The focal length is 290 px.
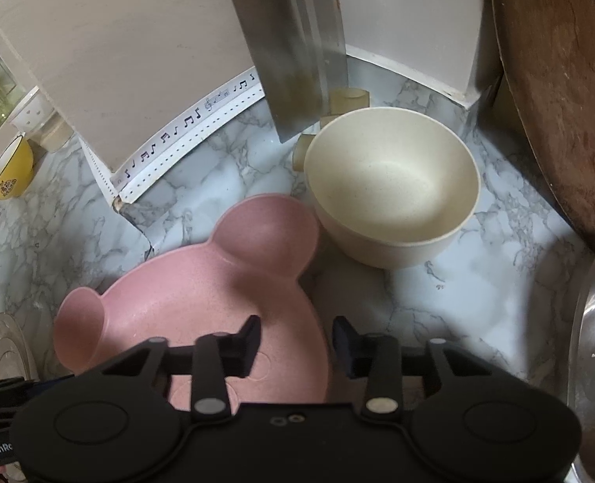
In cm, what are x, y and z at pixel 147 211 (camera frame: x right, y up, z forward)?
(-12.3, 2.6, 21.8)

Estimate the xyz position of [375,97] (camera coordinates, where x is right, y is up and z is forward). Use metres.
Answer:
(0.078, 0.145, 0.260)

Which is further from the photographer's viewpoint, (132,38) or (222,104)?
(222,104)

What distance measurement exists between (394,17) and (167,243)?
27.7 centimetres

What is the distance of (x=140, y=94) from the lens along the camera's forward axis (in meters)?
0.166

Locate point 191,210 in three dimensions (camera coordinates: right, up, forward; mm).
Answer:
(-95, 28, 250)

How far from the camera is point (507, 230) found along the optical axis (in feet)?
0.644

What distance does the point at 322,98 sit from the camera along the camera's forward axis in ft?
0.854

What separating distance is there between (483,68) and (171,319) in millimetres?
319

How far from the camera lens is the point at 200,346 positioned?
0.086 meters

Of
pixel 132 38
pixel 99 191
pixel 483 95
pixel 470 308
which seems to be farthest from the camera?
pixel 99 191

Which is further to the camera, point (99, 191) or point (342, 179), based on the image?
point (99, 191)

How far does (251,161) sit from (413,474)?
26.4 centimetres

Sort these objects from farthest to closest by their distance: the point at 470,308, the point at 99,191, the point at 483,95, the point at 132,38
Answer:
the point at 99,191 > the point at 483,95 > the point at 470,308 > the point at 132,38

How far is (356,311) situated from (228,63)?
0.213 meters

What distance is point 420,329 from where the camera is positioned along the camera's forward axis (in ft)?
0.582

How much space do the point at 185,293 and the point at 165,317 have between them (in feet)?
0.085

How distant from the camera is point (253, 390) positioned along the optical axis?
0.168m

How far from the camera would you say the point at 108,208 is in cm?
27.9

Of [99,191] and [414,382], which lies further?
[99,191]

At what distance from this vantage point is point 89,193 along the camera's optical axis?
302 millimetres

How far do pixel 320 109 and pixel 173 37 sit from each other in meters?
0.158

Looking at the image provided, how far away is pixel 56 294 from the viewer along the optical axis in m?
0.241
